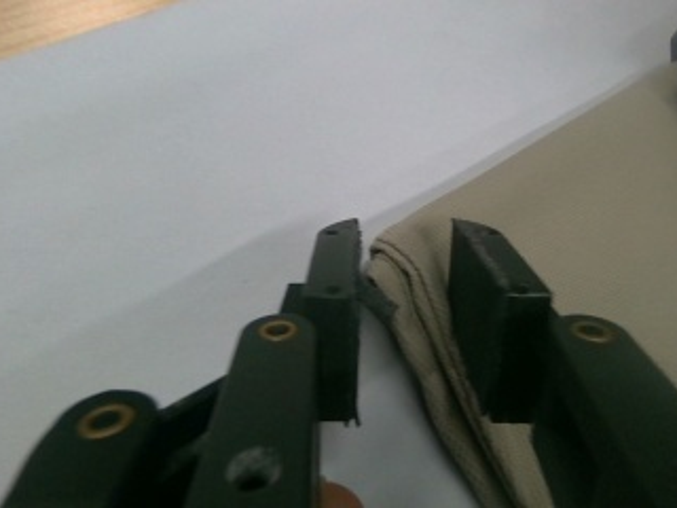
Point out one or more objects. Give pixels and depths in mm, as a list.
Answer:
- seamed cloth (650,191): 135 mm

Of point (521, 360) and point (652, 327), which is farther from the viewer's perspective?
point (652, 327)

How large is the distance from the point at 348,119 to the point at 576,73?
0.303 ft

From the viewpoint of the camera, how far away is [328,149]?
13.1cm

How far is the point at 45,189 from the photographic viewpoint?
112 millimetres

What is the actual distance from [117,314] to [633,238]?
0.432 feet

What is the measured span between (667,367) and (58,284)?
0.138 metres

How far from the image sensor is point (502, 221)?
11.7 centimetres

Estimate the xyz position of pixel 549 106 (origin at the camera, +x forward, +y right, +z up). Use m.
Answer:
(0.153, 0.072, 0.050)

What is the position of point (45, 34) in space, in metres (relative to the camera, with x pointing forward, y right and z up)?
(0.157, -0.098, 0.073)

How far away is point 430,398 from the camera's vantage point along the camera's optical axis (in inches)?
3.47

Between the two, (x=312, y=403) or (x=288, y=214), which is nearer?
(x=312, y=403)

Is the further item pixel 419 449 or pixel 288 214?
pixel 288 214

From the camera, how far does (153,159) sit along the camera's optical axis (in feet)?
0.393

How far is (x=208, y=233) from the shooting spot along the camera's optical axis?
0.373 ft

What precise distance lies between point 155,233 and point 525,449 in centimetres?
9.4

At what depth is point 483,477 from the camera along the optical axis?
0.083m

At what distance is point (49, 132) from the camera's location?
0.389 feet
